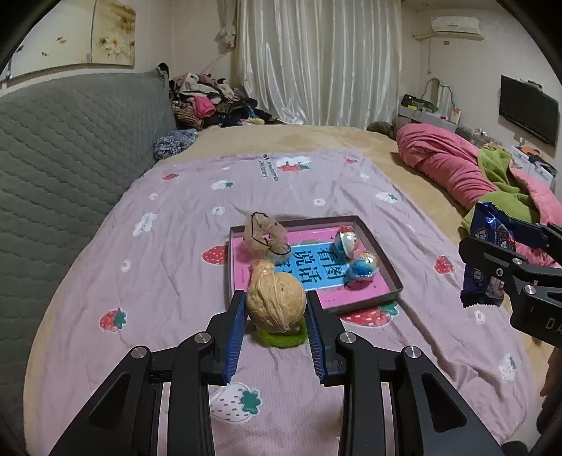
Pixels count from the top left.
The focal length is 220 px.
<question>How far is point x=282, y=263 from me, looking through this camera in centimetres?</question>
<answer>~42.5cm.</answer>
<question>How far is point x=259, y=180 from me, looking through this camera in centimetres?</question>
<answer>~67.8cm.</answer>
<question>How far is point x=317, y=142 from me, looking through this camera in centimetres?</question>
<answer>~108.3cm.</answer>
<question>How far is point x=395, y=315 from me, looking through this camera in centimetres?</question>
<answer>~32.7cm.</answer>
